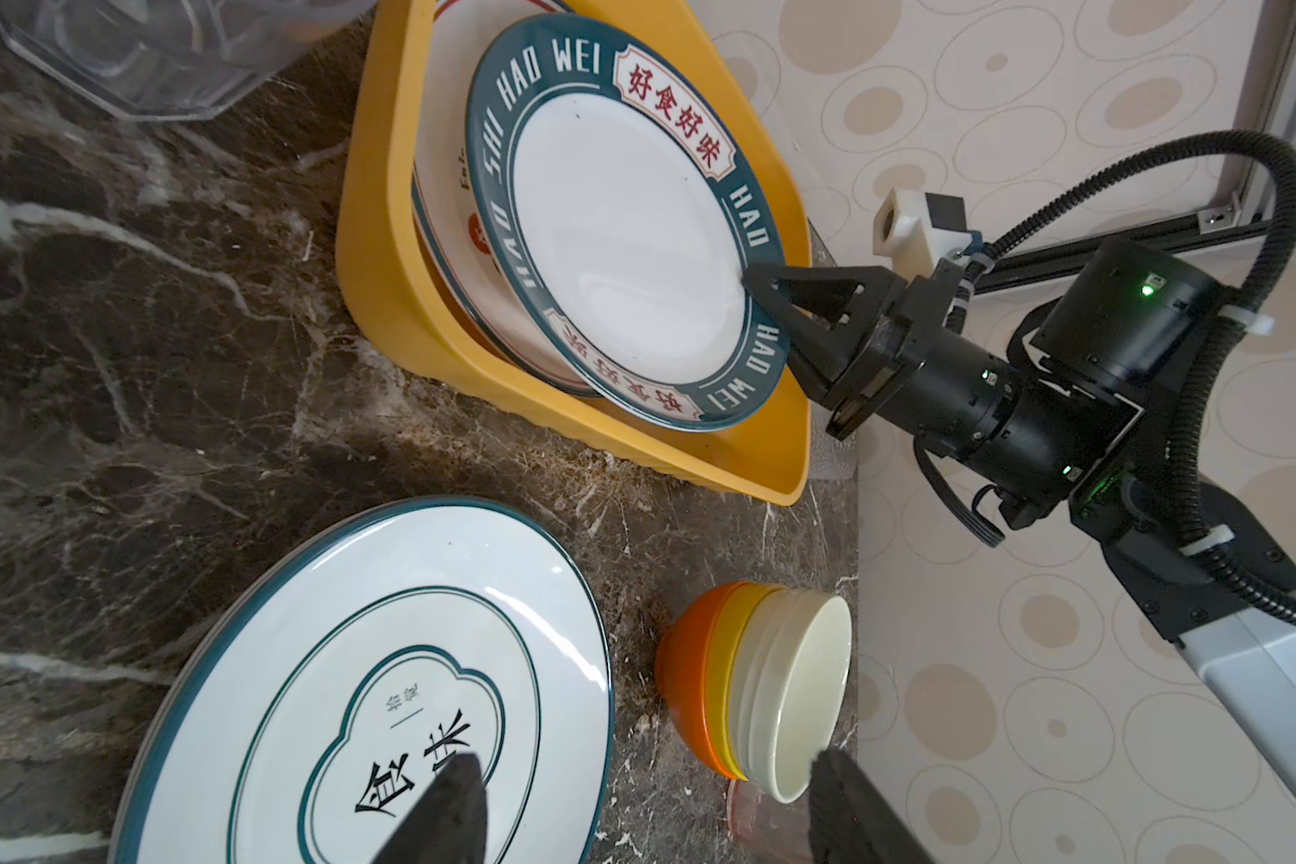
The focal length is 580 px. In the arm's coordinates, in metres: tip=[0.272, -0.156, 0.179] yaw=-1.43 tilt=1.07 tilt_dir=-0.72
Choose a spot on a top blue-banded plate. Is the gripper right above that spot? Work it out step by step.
Top blue-banded plate: pixel (627, 216)
Going straight down, the gripper lands at: (248, 676)
Error right in the image ≈ 0.145 m
Error up in the image ≈ 0.198 m
Image right, in the arm's axes = (cos(yaw), sin(yaw)) = (cos(-1.43), sin(-1.43)) = (0.140, -0.990)
Image up, in the arm's axes = (-sin(yaw), cos(yaw)) = (0.990, 0.140)
Move = error right × image right + error up × image up = 0.145 × (0.140, -0.990) + 0.198 × (0.990, 0.140) = (0.216, -0.116) m
Target = tip + move = (0.272, -0.156) + (0.216, -0.116) = (0.488, -0.272) m
Length of the move = √(0.216² + (-0.116)²) = 0.245 m
Lined up (within 0.02 m)? 0.245 ≥ 0.02, so no
